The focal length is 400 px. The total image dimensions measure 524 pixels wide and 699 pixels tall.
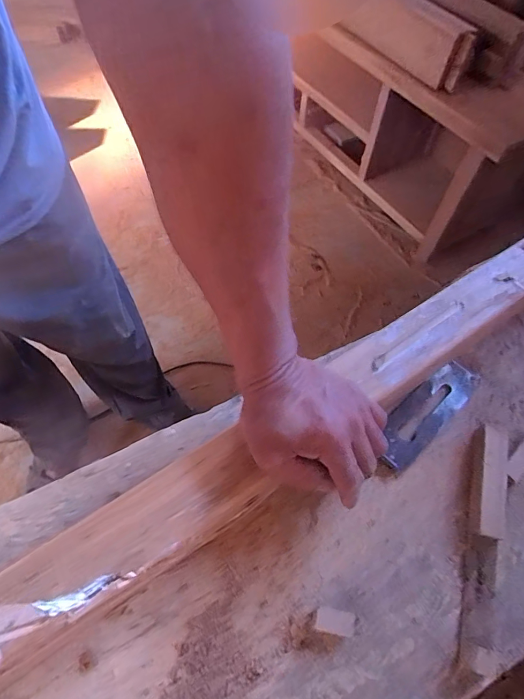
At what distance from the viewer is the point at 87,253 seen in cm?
57.8

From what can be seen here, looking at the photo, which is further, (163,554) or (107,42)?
(163,554)

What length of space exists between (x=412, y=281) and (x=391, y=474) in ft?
4.258

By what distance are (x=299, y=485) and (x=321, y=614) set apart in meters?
0.100

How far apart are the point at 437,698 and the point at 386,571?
87 millimetres

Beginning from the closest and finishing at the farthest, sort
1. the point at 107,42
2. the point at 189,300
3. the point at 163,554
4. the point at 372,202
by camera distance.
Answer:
the point at 107,42, the point at 163,554, the point at 189,300, the point at 372,202

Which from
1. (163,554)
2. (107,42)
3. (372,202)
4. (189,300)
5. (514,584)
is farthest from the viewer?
(372,202)

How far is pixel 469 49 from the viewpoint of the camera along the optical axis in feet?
3.865

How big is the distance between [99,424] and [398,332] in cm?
91.0

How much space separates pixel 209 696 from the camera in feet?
0.960

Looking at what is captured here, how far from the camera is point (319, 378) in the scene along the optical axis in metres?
0.336

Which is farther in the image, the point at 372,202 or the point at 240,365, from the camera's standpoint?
the point at 372,202

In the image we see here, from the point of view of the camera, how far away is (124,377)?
93.1 cm

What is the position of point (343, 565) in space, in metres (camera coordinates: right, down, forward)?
(0.070, 0.184, 0.341)

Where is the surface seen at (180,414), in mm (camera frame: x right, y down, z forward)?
(-213, 171, 1049)

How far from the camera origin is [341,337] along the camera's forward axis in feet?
4.381

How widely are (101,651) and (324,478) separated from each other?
214 mm

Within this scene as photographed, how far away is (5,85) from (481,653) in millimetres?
634

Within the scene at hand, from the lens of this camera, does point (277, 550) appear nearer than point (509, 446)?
Yes

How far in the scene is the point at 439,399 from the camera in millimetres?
426

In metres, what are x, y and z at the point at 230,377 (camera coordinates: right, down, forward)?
(-0.093, 0.082, 1.186)

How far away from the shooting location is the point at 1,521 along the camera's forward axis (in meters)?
0.353

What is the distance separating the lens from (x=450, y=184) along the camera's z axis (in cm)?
145.6
